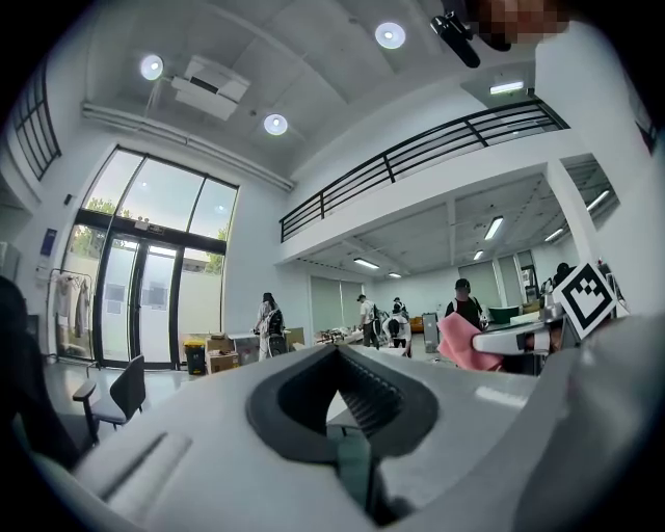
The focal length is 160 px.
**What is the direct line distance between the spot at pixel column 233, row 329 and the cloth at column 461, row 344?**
roughly 3.5m

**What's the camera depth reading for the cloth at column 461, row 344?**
roughly 0.2m

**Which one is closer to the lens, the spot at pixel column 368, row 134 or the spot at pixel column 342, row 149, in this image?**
the spot at pixel column 368, row 134

